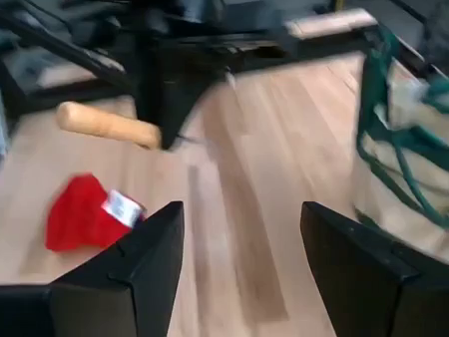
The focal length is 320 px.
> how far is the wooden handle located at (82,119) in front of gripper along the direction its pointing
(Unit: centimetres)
Around 8.8 centimetres forward.
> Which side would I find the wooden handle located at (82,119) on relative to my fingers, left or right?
Confirmed: left.
